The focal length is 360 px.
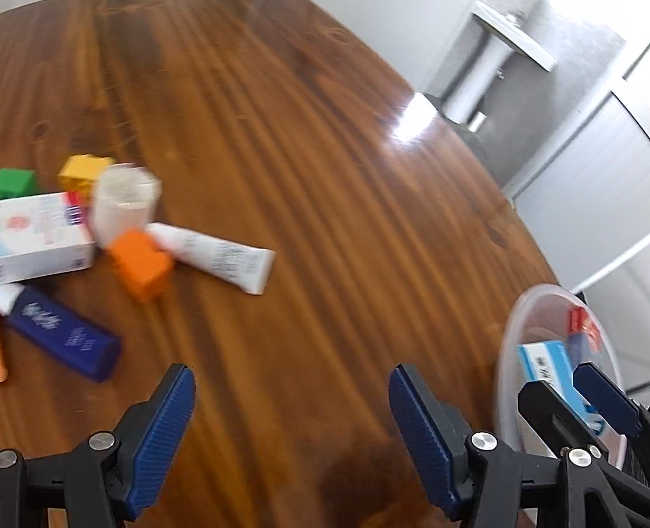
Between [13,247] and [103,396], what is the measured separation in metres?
0.097

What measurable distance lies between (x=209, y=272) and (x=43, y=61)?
0.343 m

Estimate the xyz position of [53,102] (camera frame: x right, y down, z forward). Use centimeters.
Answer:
(-24.7, -15.6, 23.6)

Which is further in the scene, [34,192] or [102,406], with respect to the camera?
[34,192]

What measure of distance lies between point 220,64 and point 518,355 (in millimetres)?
393

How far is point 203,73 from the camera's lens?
31.5 cm

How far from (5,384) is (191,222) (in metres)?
0.161

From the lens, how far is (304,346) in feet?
0.691

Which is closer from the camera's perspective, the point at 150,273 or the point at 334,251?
the point at 150,273

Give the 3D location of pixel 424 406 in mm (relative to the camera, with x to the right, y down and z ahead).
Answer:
(27, 38, 88)

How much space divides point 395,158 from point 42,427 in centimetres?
35.8

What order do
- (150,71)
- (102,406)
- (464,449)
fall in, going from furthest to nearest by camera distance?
(150,71) > (102,406) > (464,449)

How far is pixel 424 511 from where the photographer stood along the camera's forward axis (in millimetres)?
181

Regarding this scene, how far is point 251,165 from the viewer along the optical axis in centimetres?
26.9

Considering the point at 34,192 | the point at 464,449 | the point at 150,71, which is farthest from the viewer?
the point at 150,71

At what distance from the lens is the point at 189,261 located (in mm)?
203

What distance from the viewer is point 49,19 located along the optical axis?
306 millimetres

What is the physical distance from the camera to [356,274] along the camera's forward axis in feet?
0.821

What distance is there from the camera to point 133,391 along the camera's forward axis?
16.2cm

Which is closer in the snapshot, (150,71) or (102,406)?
(102,406)

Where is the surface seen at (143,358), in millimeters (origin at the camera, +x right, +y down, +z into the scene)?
(-99, 52, 173)

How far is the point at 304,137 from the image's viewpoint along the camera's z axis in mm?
308

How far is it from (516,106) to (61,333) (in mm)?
2106
